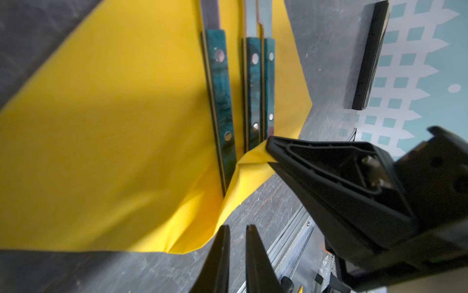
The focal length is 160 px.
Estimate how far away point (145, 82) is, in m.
0.077
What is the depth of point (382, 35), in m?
0.431
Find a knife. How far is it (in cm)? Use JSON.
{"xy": [213, 36], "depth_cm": 8.7}
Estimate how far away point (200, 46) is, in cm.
9.2
